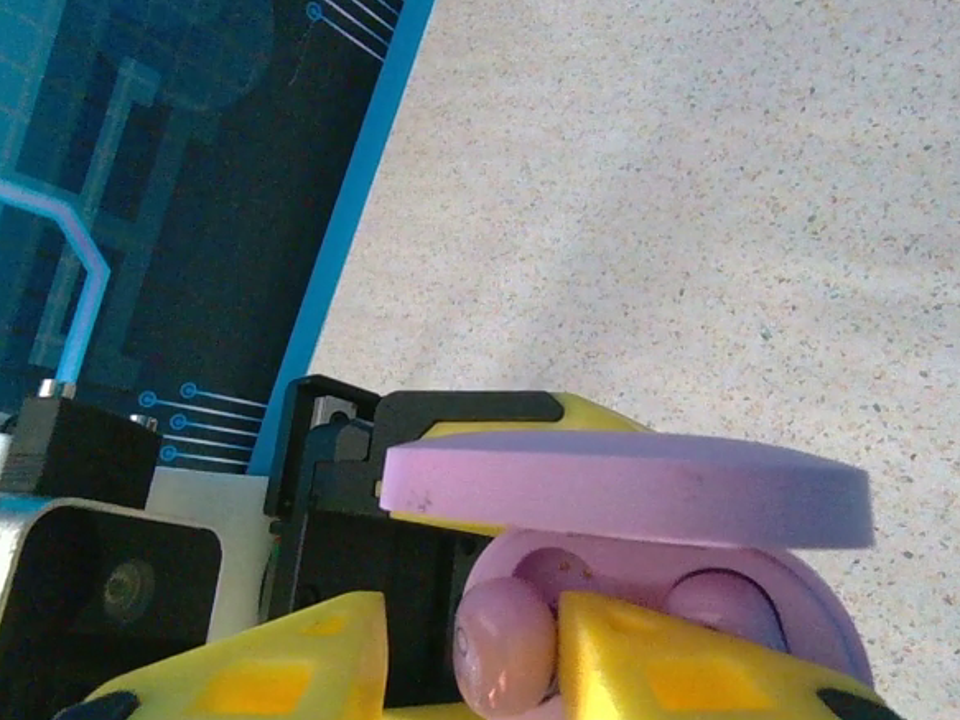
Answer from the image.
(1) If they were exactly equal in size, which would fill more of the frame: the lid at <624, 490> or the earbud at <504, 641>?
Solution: the lid
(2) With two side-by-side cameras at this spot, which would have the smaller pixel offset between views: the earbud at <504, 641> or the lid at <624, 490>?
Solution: the earbud
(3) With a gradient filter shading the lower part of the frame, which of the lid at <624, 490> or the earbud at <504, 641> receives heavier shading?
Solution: the earbud
